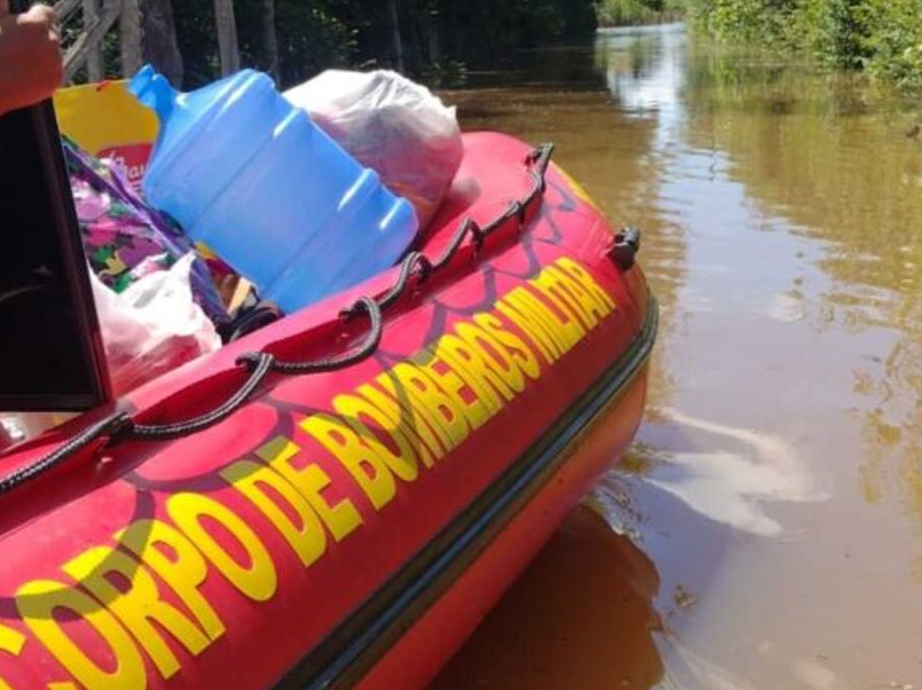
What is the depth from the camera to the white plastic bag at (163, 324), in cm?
237.1
